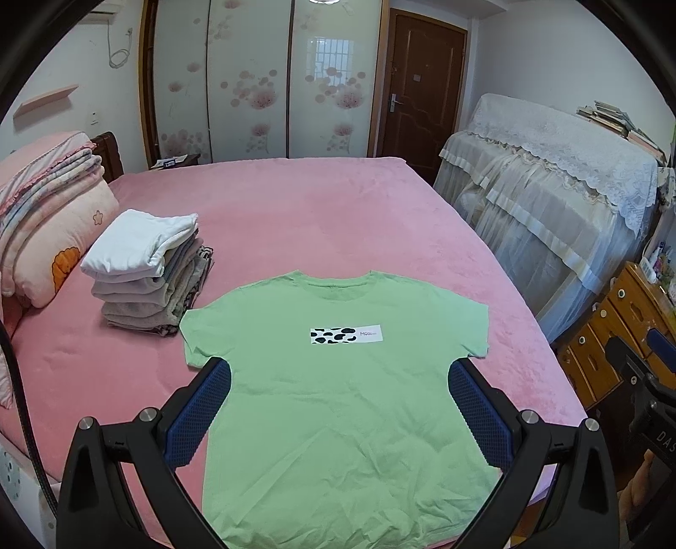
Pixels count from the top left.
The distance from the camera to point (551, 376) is 40.3 centimeters.
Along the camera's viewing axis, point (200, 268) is 56.7 centimeters out.
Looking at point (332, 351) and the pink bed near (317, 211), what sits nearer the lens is point (332, 351).
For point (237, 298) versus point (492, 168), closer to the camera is point (237, 298).
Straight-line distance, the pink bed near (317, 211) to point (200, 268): 45.6 centimeters.
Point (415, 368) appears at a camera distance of 43.9 centimeters.
